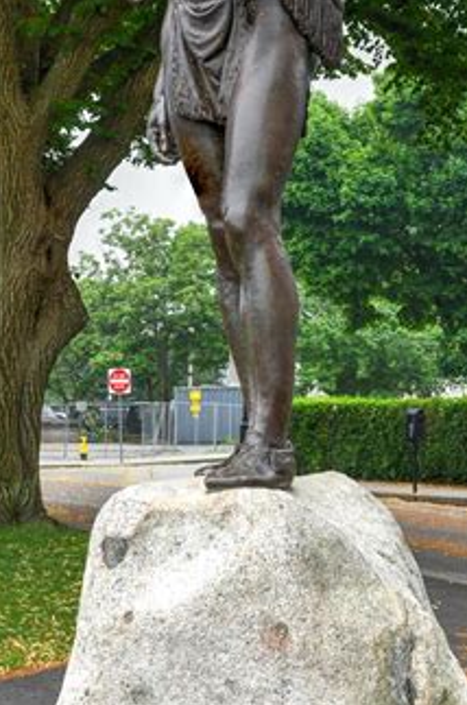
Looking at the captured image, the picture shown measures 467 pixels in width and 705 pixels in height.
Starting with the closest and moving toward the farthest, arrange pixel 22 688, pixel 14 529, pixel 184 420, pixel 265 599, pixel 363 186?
1. pixel 265 599
2. pixel 22 688
3. pixel 14 529
4. pixel 363 186
5. pixel 184 420

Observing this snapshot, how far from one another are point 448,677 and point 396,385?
57611 mm

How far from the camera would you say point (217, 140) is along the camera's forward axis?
5680mm

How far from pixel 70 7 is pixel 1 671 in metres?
9.56

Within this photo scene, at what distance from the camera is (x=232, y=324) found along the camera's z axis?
5629 millimetres

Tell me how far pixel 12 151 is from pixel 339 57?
11.4m

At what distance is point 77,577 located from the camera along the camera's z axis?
1230 centimetres

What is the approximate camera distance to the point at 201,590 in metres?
4.80

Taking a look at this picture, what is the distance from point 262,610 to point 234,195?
1485mm

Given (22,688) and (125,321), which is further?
(125,321)

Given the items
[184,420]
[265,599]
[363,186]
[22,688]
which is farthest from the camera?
[184,420]

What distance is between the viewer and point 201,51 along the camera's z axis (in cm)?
557

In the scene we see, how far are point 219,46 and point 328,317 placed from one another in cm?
5456

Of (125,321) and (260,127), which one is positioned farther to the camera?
(125,321)

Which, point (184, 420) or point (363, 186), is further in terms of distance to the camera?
point (184, 420)

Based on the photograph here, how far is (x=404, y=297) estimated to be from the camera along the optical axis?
147 feet

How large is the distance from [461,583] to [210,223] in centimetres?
824

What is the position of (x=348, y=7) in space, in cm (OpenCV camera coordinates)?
(131, -395, 1792)

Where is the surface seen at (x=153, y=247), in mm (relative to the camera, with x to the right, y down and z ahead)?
(-3306, -4347, 65721)

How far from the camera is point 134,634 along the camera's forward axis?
4866mm

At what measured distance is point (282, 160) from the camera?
5504mm

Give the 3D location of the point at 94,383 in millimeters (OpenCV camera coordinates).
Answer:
(-5978, 1296, 68863)

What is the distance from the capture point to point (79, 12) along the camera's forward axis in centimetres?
1608
